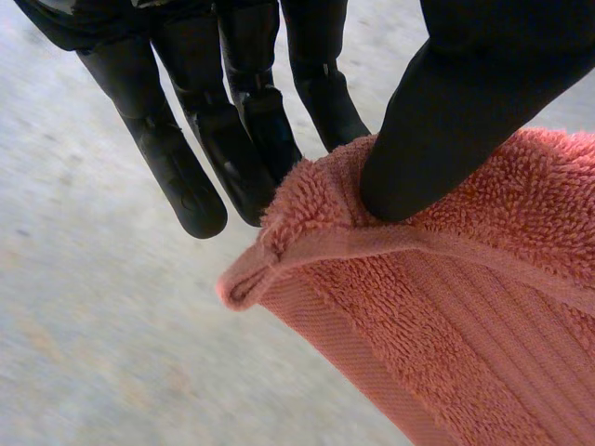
Can you tell if point (194, 254) is closer to the camera than point (37, 31)?
=> Yes.
Give me the direct distance from point (264, 405) to point (11, 356). [cm]
=> About 36.7 cm.
Estimate the distance that separates point (225, 325) and point (37, 31). [cm]
=> About 65.4 cm.
